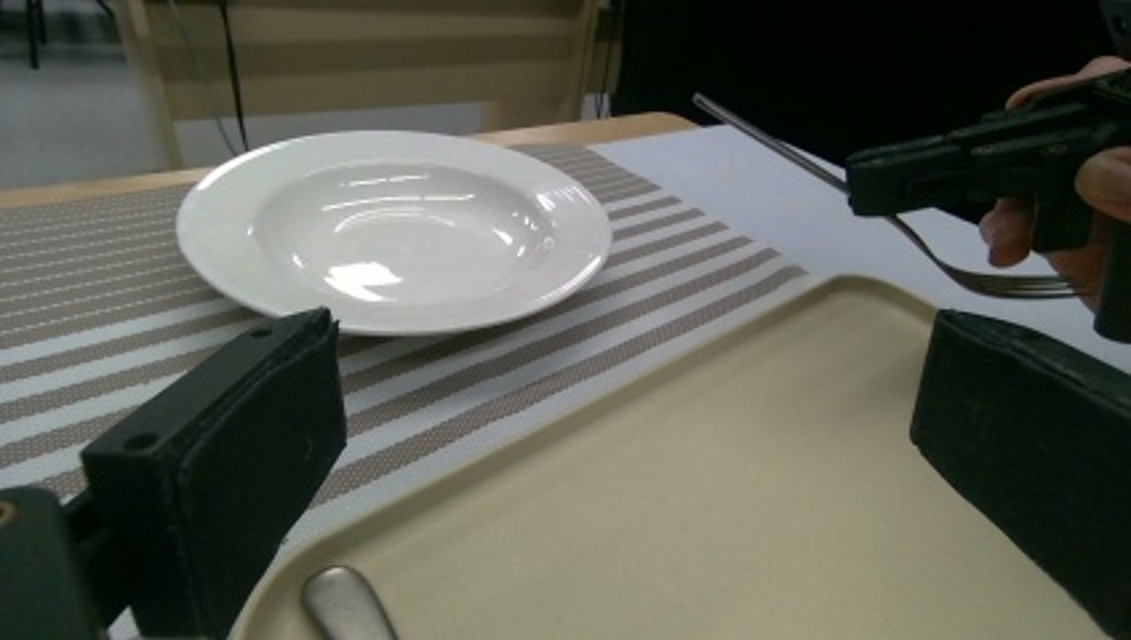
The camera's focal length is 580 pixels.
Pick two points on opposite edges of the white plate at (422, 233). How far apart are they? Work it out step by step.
True span ≈ 20.3 cm
Opposite edges: (177, 233), (609, 233)
Apparent span = 609 - 177 = 432 px
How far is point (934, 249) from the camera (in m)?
0.45
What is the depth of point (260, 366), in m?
0.07
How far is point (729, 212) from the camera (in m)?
0.45
